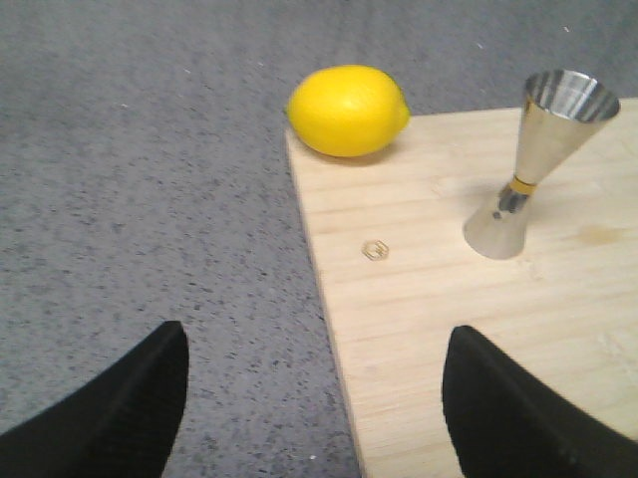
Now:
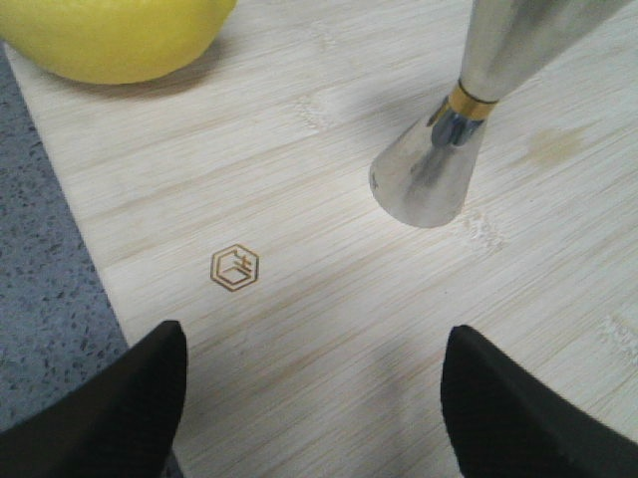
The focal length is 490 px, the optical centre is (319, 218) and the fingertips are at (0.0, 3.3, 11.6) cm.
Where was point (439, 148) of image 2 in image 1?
[502, 211]
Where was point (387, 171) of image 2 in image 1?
[473, 223]
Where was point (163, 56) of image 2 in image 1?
[363, 145]
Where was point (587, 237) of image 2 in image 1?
[605, 288]
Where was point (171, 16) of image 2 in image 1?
[374, 126]
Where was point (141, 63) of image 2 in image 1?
[351, 147]
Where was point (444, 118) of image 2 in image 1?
[506, 193]
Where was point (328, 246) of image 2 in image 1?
[428, 252]
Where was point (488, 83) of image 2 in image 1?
[526, 172]
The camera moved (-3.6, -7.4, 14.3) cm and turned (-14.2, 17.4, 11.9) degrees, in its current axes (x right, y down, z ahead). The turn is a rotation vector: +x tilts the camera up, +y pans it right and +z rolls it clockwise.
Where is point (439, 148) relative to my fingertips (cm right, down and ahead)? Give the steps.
Match in image 1: (502, 211)
Lens distortion: small
Corrected for the turn = (502, 211) rotated by (14.2, -17.4, -11.9) degrees = (332, 69)
Disparity in x = 332 - 439 = -107 px
Pixels from centre = 332 - 319 = 13 px
Depth = (focal length × move right - pixels from centre × move ahead) / disparity = (490 × (-3.6) - 13 × 14.3) / (-107) = (-1764 - 185.9) / (-107) = -1949.9 / (-107) = 18.2 cm
Right of the camera = (x - centre x) × depth / focal length = (439 - 319) × 18.2 / 490 = 4.5 cm
Down from the camera = (y - centre y) × depth / focal length = (148 - 218) × 18.2 / 490 = -2.6 cm
Offset = (right, down, depth) - fingertips = (4.5, -2.6, 18.2) - (0.0, 3.3, 11.6) = (4.5, -5.9, 6.6) cm
If I closed now, would that point be between the fingertips? no
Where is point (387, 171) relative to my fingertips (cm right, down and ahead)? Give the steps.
Match in image 1: (473, 223)
Lens distortion: small
Corrected for the turn = (473, 223) rotated by (14.2, -17.4, -11.9) degrees = (307, 85)
Disparity in y = 85 - 171 = -86 px
Pixels from centre = 85 - 218 = -133 px
Depth = (focal length × move down - pixels from centre × move ahead) / disparity = (490 × (-7.4) - (-133) × 14.3) / (-86) = (-3626 - (-1901.9)) / (-86) = -1724.1 / (-86) = 20.0 cm
Right of the camera = (x - centre x) × depth / focal length = (387 - 319) × 20.0 / 490 = 2.8 cm
Down from the camera = (y - centre y) × depth / focal length = (171 - 218) × 20.0 / 490 = -1.9 cm
Offset = (right, down, depth) - fingertips = (2.8, -1.9, 20.0) - (0.0, 3.3, 11.6) = (2.8, -5.2, 8.4) cm
If I closed now, would that point be between the fingertips? no
